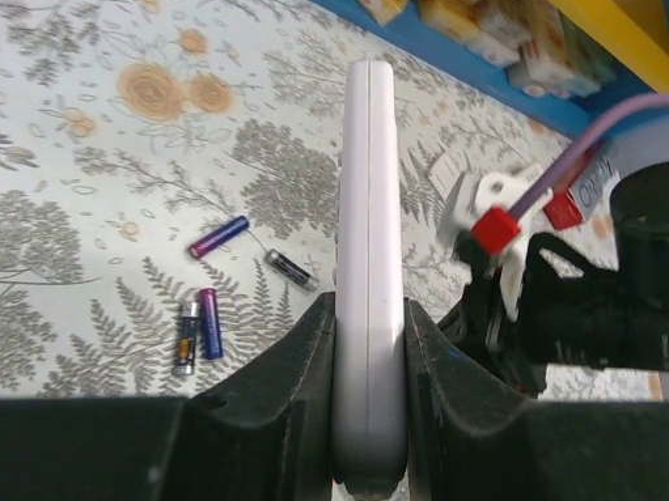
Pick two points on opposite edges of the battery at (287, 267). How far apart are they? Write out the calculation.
True size ~ 4.4 cm
Edges: (268, 253), (316, 289)
Size in pixels = sqrt((316 - 268)**2 + (289 - 253)**2) = 60 px
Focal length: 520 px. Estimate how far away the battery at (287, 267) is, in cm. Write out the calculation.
Depth = focal length * true size / size in pixels = 520 * 4.4 / 60 = 38.1 cm
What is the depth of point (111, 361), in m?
0.28
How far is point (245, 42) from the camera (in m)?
0.39
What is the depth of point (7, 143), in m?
0.27
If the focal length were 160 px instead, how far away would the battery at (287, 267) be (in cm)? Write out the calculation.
Depth = focal length * true size / size in pixels = 160 * 4.4 / 60 = 11.7 cm
